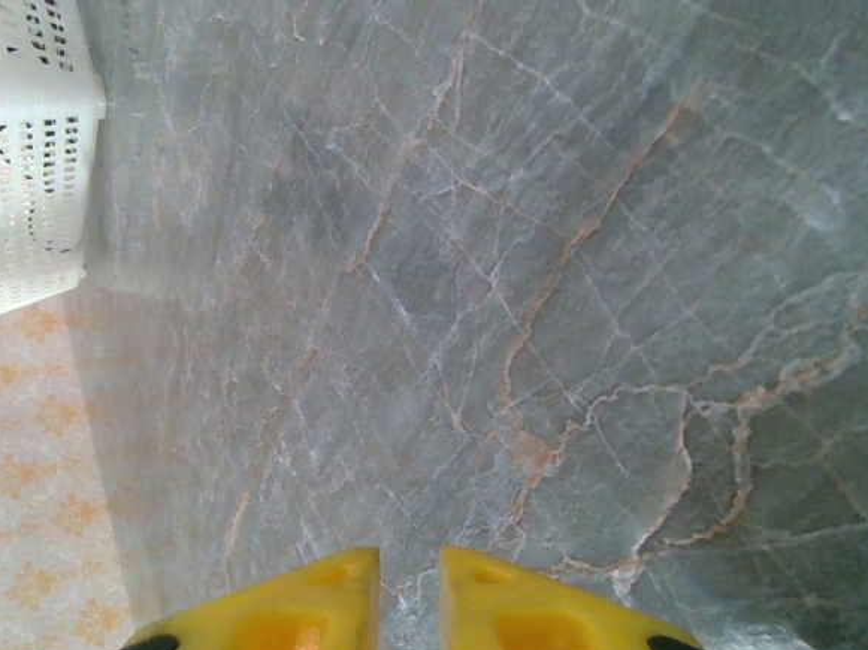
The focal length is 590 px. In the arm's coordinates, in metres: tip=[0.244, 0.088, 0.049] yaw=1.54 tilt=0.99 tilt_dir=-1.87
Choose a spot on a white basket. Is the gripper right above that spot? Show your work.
White basket: at (12, 85)
Going straight down, the gripper lands at: (563, 511)
Gap right in the image ~ -0.370 m
Gap up in the image ~ 0.132 m
Image right, in the arm's axes = (cos(yaw), sin(yaw)) = (cos(1.54), sin(1.54)) = (0.031, 1.000)
Image up, in the arm's axes = (-sin(yaw), cos(yaw)) = (-1.000, 0.031)
Move = gap right * image right + gap up * image up = -0.370 * (0.031, 1.000) + 0.132 * (-1.000, 0.031) = (-0.143, -0.366) m
Goal = tip + move = (0.244, 0.088) + (-0.143, -0.366) = (0.101, -0.278) m
Distance to move = sqrt((-0.143)**2 + (-0.366)**2) = 0.393 m
Lined up (within 0.02 m)? 0.393 >= 0.02, so no
